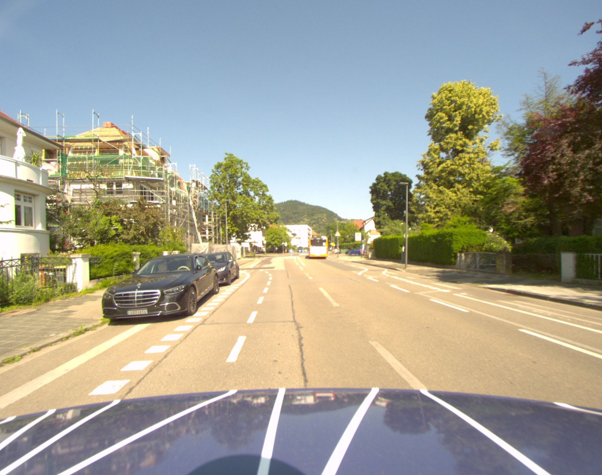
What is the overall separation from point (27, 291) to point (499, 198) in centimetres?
2816

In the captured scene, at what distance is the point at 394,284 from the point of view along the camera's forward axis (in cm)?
1266

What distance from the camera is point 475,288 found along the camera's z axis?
38.7ft

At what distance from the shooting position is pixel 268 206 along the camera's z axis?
4884 cm

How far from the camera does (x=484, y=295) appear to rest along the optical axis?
1009 cm

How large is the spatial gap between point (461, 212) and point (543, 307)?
22.8m

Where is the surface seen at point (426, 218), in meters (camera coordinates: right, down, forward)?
(13.44, -2.00, 30.98)

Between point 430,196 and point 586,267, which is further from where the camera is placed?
point 430,196

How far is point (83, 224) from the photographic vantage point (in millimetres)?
15618

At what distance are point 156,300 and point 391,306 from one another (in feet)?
20.0

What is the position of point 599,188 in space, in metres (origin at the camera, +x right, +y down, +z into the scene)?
(8.61, -1.40, 8.71)

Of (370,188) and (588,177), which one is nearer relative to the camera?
(588,177)

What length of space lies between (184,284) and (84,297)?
5.56 m

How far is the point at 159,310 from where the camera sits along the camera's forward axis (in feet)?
18.2

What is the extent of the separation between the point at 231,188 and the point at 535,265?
39.2 m

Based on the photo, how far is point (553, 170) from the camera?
9.19 metres

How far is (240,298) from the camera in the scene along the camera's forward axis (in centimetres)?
901

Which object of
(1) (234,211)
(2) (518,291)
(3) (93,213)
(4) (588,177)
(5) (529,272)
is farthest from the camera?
(1) (234,211)

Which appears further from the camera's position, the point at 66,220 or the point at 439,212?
the point at 439,212

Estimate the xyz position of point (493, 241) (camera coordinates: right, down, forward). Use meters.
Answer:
(12.04, 0.30, 18.30)

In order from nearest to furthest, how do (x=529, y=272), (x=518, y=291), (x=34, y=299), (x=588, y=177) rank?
1. (x=34, y=299)
2. (x=588, y=177)
3. (x=518, y=291)
4. (x=529, y=272)

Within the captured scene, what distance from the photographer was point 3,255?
37.9 ft

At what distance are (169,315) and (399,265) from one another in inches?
815
